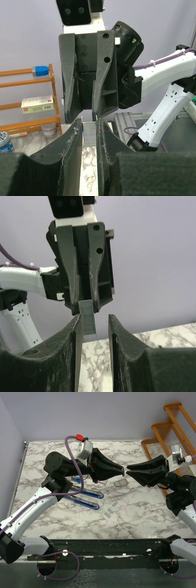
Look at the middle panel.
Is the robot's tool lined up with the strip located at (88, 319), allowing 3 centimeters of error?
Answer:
yep
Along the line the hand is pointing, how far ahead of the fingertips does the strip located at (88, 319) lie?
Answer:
Approx. 0.5 centimeters.
